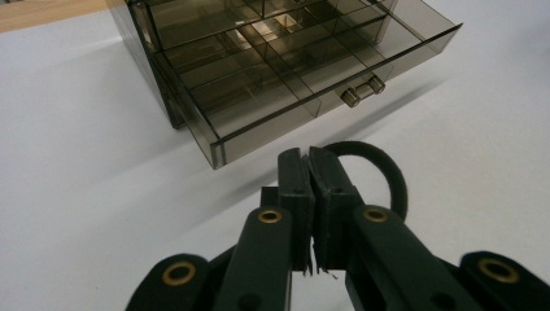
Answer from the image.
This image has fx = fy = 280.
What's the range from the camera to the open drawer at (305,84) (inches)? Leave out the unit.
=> 10.3
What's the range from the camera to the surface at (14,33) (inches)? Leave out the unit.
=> 10.9
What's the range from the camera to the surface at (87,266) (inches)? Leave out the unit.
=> 6.6
